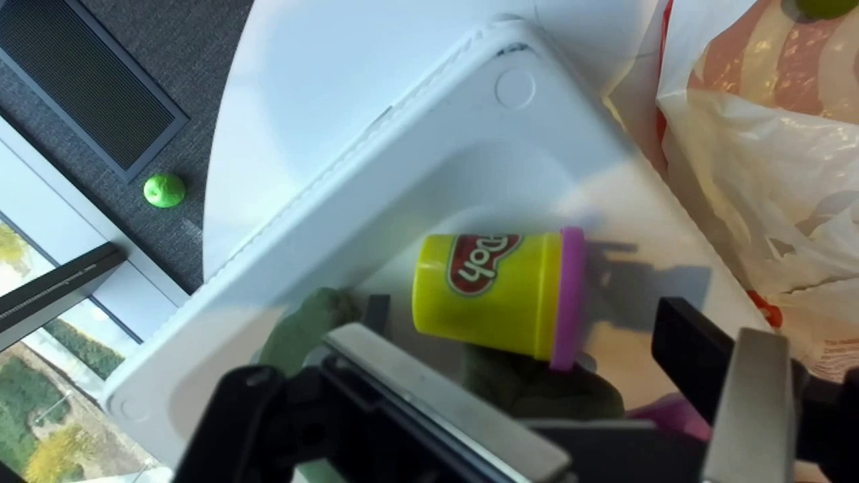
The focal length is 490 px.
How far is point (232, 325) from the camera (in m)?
0.225
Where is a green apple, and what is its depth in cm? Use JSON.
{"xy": [164, 190], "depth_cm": 115.6}
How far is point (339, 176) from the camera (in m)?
0.191
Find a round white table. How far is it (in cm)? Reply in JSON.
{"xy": [289, 113], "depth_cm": 34.9}
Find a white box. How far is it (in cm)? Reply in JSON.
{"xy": [469, 120], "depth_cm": 17.4}
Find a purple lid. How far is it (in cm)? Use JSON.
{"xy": [571, 298], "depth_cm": 15.5}
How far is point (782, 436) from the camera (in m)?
0.082
